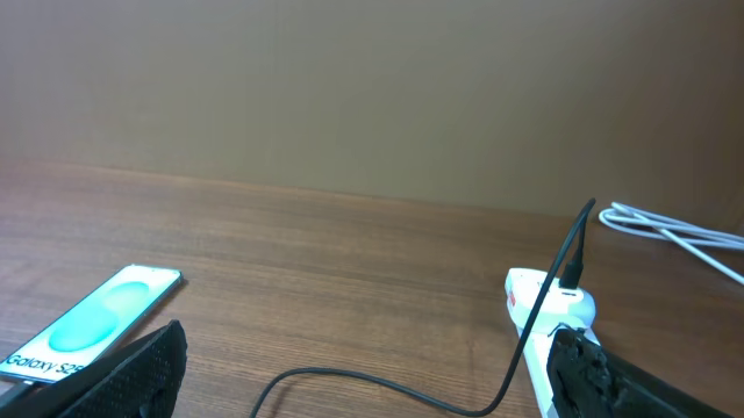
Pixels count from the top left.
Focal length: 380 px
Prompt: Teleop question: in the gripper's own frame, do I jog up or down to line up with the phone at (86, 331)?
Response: Down.

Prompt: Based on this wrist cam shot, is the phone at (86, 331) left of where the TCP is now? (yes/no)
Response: Yes.

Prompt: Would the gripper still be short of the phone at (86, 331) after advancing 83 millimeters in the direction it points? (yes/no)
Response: Yes.

